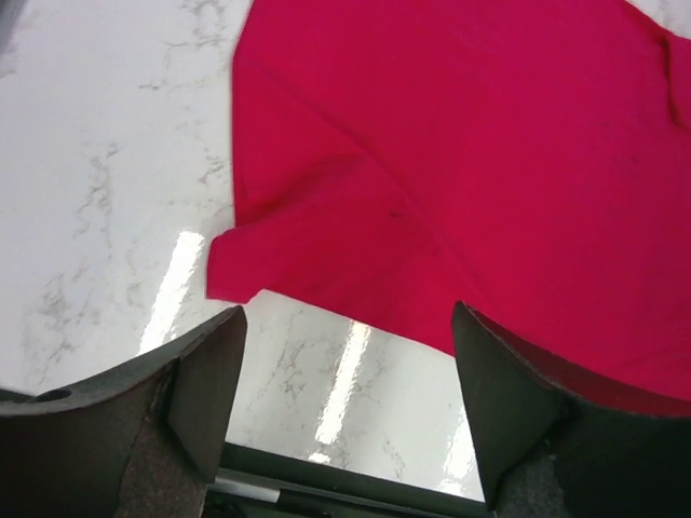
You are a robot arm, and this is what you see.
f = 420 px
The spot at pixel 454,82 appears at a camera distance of 15.7 in.
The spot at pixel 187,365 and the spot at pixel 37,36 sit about 13.6 in from each other.
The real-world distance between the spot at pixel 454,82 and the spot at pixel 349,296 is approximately 8.9 in.
